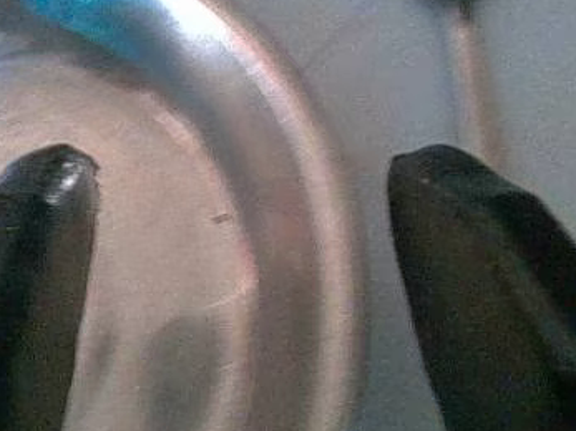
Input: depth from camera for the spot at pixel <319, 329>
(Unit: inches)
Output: 4.4in
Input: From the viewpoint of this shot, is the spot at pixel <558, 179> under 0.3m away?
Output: yes
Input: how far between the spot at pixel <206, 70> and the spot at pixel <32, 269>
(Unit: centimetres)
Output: 7.8cm
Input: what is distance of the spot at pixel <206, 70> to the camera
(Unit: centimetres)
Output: 13.8cm
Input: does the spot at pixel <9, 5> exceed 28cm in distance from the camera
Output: no
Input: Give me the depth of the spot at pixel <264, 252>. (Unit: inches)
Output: 5.2in
